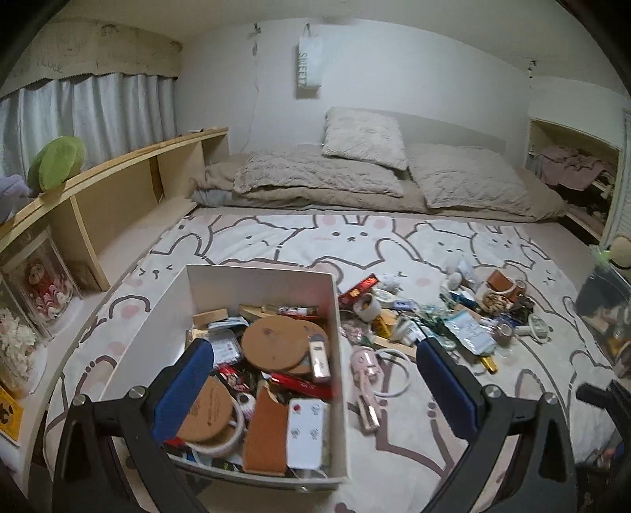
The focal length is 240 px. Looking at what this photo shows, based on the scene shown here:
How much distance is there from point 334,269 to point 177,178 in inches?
33.67

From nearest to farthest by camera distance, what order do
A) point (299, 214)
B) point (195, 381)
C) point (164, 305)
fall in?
point (195, 381)
point (164, 305)
point (299, 214)

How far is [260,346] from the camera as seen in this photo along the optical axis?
1.060ft

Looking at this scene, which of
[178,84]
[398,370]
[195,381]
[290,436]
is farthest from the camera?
[178,84]

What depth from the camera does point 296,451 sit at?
0.207 m

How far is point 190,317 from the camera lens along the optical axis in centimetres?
39.7

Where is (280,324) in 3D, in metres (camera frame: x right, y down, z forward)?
(-0.048, 0.080, 0.354)

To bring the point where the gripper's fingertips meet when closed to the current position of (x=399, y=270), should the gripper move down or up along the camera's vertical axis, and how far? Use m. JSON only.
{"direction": "up", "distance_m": 0.037}

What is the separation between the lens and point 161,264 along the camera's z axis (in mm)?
558

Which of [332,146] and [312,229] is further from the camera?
[332,146]

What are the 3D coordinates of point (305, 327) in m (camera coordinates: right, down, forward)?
(-0.011, 0.084, 0.360)

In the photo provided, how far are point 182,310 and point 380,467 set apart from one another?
385mm

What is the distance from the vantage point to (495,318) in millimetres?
395

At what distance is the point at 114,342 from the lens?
33.6 cm

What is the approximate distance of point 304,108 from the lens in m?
1.050

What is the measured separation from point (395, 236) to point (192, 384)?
71.5 centimetres

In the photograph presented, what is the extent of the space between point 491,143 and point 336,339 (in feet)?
5.223

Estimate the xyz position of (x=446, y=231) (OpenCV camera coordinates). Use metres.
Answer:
(0.471, -0.142, 0.757)

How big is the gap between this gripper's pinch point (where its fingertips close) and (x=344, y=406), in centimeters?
11.8

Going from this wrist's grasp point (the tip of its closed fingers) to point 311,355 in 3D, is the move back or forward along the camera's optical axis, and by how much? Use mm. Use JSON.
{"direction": "forward", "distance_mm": 174}

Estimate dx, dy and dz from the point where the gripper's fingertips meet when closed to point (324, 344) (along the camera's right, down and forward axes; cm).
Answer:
(1.6, 6.9, 20.5)

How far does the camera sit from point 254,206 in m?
0.911

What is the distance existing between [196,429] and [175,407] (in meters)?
0.203

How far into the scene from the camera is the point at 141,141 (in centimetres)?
78.8

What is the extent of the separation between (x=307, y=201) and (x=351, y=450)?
826 mm

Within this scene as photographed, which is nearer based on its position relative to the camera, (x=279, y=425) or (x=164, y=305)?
(x=279, y=425)

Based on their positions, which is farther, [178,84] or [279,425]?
[178,84]
